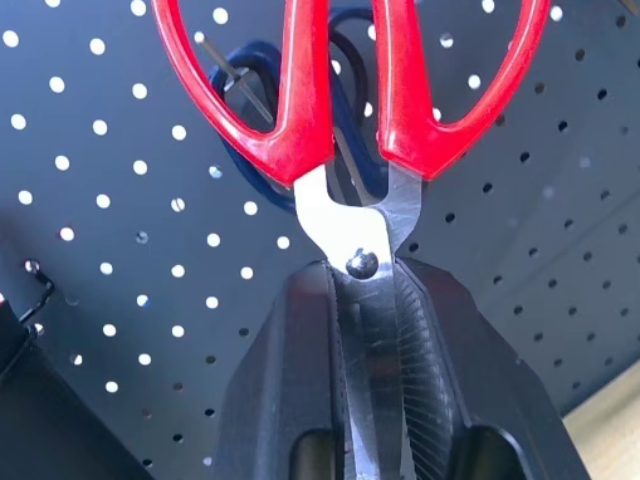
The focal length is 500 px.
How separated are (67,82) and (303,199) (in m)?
0.174

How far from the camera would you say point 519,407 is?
6.3 cm

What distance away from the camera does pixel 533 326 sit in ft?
1.017

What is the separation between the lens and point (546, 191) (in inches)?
10.83

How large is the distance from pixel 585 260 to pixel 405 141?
9.94 inches

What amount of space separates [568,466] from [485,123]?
0.065 m

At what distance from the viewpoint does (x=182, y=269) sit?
0.822ft

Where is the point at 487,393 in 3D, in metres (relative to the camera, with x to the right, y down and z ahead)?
(0.021, 0.020, 0.063)

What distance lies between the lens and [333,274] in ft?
0.313

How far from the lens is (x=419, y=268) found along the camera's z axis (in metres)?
0.091

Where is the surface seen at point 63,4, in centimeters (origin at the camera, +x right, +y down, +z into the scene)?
(-11.0, -10.2, 21.0)

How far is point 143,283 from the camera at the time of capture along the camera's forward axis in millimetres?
250

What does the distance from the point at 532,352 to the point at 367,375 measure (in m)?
0.258

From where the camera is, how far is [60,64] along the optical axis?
0.216 m

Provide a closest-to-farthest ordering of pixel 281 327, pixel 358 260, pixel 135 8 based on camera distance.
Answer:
1. pixel 281 327
2. pixel 358 260
3. pixel 135 8

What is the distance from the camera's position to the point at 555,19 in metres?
0.242

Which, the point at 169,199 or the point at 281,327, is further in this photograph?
the point at 169,199

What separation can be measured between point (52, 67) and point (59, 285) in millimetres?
104

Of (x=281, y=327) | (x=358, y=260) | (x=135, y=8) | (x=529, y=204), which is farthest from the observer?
(x=529, y=204)

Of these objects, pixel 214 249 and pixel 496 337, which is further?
pixel 214 249

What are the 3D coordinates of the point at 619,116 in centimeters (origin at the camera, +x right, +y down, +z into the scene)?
(16.4, -6.8, 26.7)

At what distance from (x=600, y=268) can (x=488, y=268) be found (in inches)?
3.02

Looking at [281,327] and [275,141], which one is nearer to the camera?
[281,327]
